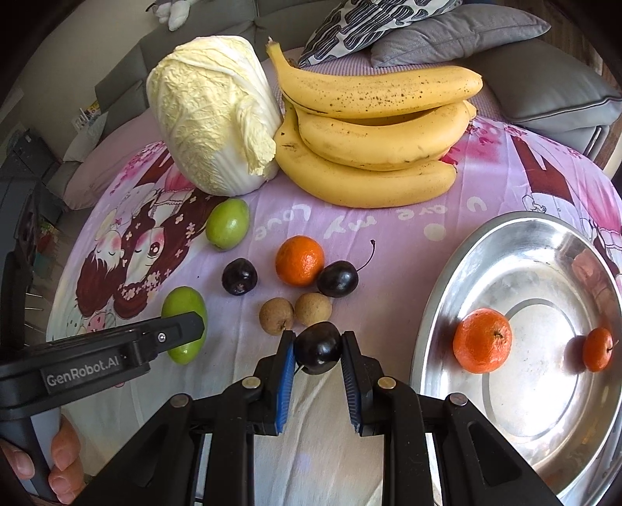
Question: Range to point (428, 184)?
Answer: Approximately 0.172 meters.

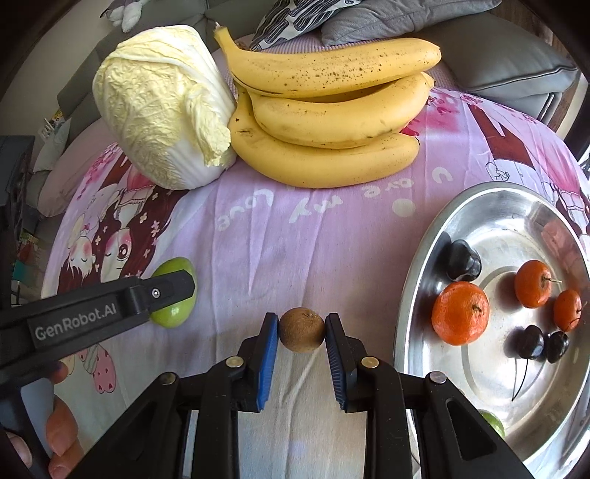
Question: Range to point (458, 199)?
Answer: Approximately 0.122 meters.

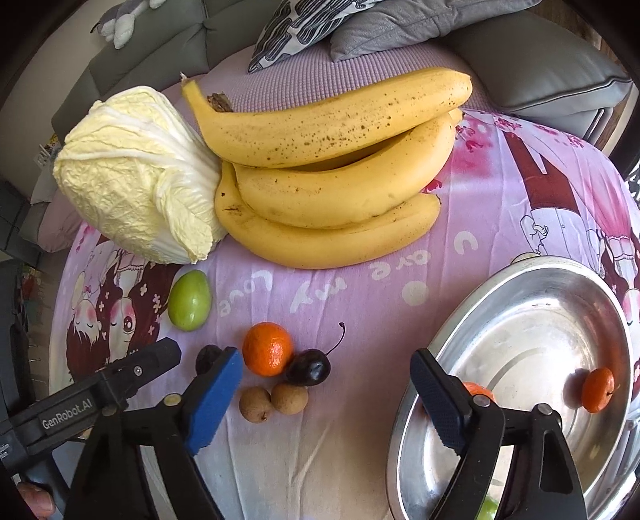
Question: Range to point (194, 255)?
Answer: Approximately 0.124 meters.

